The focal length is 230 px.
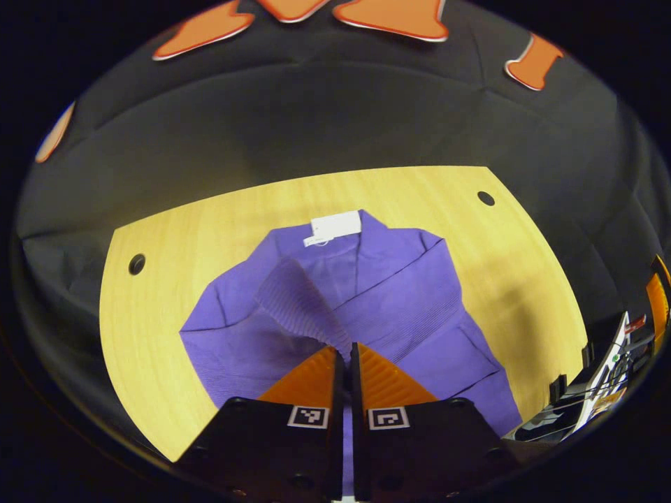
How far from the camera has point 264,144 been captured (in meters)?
0.345

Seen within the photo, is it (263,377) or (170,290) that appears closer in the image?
(263,377)

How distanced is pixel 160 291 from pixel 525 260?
0.830 meters

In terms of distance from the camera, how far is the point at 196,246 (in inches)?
16.21

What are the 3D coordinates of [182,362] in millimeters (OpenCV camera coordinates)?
(-286, 227, 291)

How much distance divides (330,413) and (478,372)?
0.344 metres

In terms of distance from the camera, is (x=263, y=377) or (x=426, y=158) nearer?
(x=263, y=377)

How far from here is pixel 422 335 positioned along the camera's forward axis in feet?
0.962

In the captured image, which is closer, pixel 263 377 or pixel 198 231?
pixel 263 377

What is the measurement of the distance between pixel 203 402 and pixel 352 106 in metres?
0.630

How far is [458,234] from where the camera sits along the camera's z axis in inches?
16.59

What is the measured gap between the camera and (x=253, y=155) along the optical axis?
36.3 centimetres

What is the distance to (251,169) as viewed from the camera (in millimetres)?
400

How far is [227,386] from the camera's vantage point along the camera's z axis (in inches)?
10.40

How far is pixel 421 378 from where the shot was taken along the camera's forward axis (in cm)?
26.5

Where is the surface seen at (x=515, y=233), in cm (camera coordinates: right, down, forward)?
(45.0, -5.4, 42.6)

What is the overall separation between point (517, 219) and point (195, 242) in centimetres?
79.6
